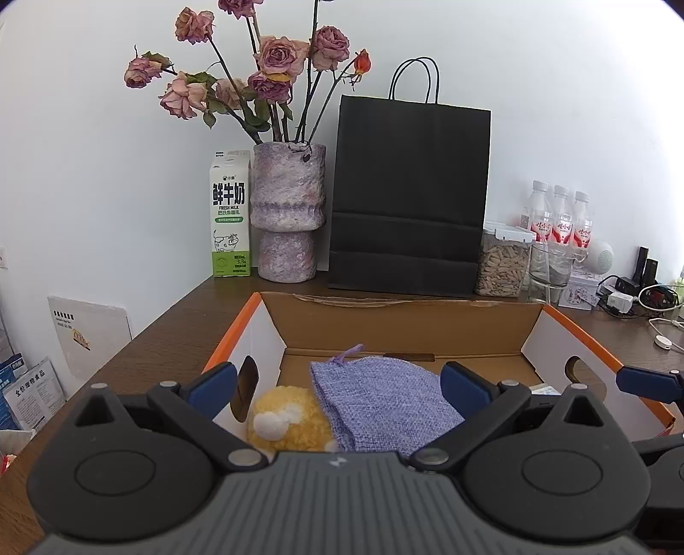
How much distance separates the camera from the vase at (288, 209)? A rough figure will do. -> About 504 millimeters.
How much distance separates the camera from the cardboard box at (402, 309)? A rough figure will do. -> I'd say 325 millimeters.
hey which is further back, the black paper bag at (410, 197) or the purple woven pouch at (380, 397) -> It's the black paper bag.
